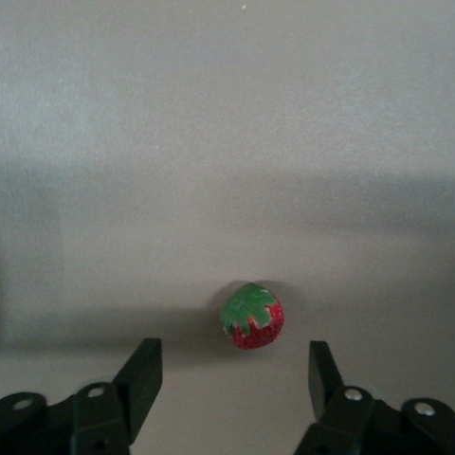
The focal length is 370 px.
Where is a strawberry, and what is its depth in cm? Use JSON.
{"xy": [251, 313], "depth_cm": 18.3}
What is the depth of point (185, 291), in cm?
19.4
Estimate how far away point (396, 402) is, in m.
0.22
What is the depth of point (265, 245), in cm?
19.4
